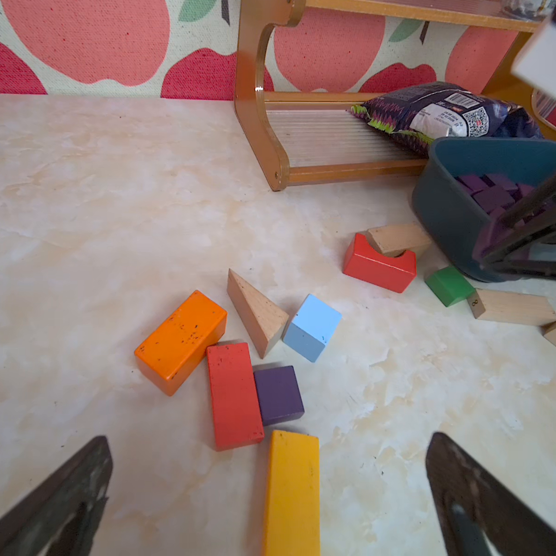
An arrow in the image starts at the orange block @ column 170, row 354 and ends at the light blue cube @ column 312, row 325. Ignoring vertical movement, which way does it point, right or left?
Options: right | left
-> right
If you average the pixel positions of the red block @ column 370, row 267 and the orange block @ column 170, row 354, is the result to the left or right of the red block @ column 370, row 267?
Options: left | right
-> left
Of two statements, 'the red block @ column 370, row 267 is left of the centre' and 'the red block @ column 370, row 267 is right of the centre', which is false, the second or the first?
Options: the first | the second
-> the first
